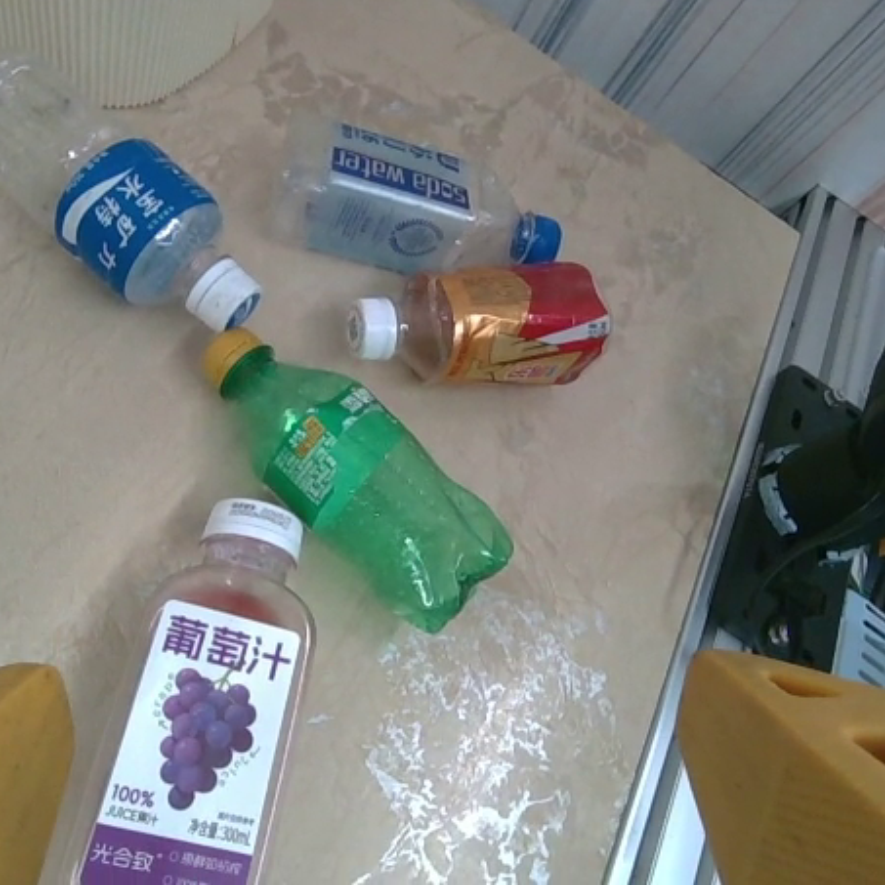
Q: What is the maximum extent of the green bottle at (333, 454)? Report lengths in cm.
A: Around 15.8cm
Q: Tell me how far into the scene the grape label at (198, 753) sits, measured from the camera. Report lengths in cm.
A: Around 26.0cm
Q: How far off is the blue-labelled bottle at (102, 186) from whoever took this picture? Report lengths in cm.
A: Around 32.8cm
